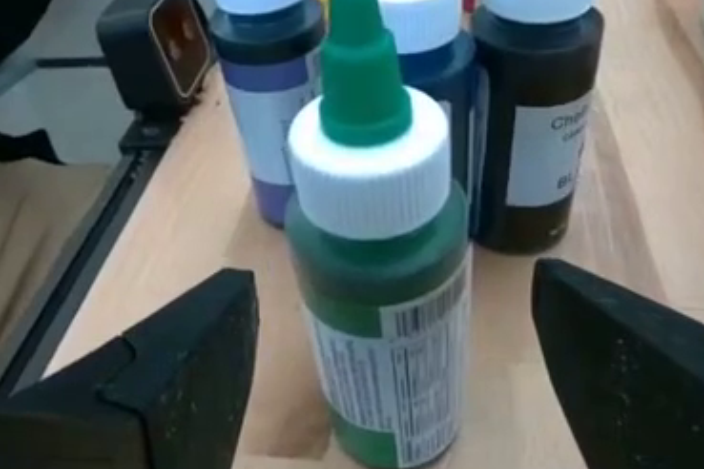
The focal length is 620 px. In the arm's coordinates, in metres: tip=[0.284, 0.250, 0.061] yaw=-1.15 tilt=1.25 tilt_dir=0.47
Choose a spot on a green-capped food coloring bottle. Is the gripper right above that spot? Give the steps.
Green-capped food coloring bottle: pixel (378, 260)
Where the gripper would land: (399, 281)
Offset right in the picture ~ -0.004 m
Offset up in the picture ~ -0.001 m
Picture right, in the arm's axes = (cos(yaw), sin(yaw)) = (cos(-1.15), sin(-1.15)) = (0.408, -0.913)
Picture up, in the arm's axes = (-sin(yaw), cos(yaw)) = (0.913, 0.408)
Move = offset right * picture right + offset up * picture up = -0.004 * (0.408, -0.913) + (-0.001) * (0.913, 0.408) = (-0.003, 0.003) m
New position = tip + move = (0.284, 0.250) + (-0.003, 0.003) = (0.281, 0.253) m
Length of the move = sqrt((-0.003)**2 + 0.003**2) = 0.004 m
Lined up (within 0.02 m)? 0.004 < 0.02, so yes
